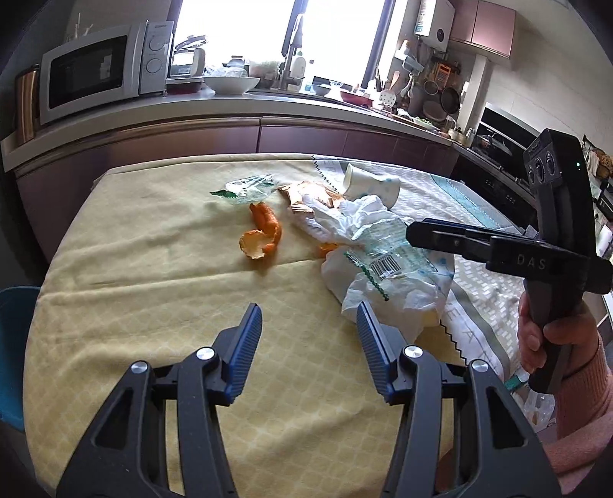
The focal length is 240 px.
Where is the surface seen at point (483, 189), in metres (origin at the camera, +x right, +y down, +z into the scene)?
(1.145, -0.382, 1.204)

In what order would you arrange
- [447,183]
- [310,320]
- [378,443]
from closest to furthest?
[378,443] < [310,320] < [447,183]

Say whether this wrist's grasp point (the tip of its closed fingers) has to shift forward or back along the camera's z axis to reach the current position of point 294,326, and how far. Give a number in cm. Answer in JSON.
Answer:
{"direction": "forward", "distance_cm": 3.5}

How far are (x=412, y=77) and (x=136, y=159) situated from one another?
70.77 inches

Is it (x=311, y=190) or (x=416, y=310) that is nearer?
(x=416, y=310)

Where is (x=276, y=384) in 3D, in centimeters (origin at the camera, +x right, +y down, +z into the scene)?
(-2.1, 8.6, 13.0)

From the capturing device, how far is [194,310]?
15.5 cm

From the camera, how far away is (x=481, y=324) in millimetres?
202

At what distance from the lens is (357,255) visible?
0.587ft

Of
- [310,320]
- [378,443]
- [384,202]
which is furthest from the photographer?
[384,202]

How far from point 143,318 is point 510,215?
1.682 m

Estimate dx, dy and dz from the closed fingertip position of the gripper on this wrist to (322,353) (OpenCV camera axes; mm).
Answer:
(10, 40, 23)

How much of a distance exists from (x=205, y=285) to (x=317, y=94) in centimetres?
131.0

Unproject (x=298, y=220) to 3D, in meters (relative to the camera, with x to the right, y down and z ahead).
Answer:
(-0.011, -0.029, 0.247)

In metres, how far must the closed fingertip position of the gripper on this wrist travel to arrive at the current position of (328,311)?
0.057

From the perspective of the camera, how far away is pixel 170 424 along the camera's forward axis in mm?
90

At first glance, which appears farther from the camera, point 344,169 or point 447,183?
point 447,183

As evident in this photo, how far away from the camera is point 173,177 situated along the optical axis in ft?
0.936

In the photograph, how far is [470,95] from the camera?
1.316 m

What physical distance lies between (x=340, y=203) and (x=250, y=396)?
0.204 meters

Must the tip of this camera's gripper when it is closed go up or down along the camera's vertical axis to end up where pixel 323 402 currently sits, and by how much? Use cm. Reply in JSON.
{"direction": "down", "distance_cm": 6.3}

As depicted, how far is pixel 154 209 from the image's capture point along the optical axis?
22.7 cm

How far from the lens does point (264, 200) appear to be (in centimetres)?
28.6

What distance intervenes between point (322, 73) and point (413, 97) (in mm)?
808

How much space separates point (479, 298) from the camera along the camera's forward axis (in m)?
0.233

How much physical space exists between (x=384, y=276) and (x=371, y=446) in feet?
0.402

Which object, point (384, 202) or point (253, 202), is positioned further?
point (384, 202)
